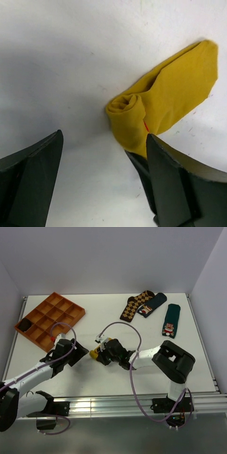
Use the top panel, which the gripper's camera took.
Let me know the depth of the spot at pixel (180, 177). 75 mm
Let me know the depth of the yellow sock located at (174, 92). 215 mm
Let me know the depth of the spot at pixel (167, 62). 201 mm
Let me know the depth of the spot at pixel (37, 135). 151 mm
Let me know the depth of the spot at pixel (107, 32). 153 mm
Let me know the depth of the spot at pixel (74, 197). 199 mm
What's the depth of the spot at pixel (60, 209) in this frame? 195 mm
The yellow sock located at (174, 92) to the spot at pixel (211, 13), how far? 101 mm
